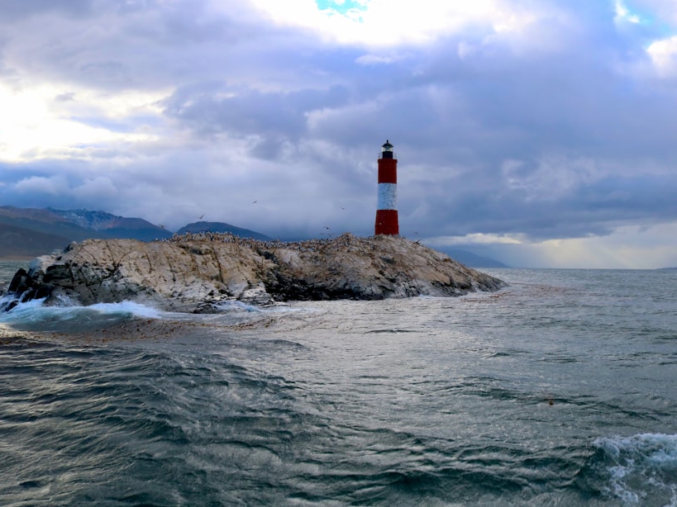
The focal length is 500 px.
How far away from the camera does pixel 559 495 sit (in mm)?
5792

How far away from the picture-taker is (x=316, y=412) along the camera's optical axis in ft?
28.6

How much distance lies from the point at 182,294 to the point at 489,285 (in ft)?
82.5

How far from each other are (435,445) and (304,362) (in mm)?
6031

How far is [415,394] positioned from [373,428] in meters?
2.09

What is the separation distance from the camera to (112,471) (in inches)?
257

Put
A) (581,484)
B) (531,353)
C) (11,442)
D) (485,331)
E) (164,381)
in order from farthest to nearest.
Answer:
(485,331)
(531,353)
(164,381)
(11,442)
(581,484)

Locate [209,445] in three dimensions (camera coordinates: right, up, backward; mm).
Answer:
(-1841, -2760, -7343)

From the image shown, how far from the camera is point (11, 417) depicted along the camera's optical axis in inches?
342

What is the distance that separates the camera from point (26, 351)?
14.2 meters

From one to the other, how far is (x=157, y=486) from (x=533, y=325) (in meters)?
16.8

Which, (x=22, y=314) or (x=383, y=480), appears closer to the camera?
(x=383, y=480)

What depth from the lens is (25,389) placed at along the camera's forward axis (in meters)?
10.4

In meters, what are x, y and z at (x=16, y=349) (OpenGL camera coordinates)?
(-8.87, -2.67, -14.42)

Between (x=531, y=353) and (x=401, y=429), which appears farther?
(x=531, y=353)

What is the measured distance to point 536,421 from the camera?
815 centimetres

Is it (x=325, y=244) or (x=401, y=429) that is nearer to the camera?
(x=401, y=429)

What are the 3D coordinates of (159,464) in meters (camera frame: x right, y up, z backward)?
(-2.34, -2.76, -6.73)

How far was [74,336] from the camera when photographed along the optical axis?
54.3ft

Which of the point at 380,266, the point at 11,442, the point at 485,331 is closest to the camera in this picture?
the point at 11,442

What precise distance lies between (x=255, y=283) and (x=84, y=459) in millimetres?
21359

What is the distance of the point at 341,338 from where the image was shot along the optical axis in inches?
650

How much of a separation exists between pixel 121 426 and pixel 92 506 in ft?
8.64
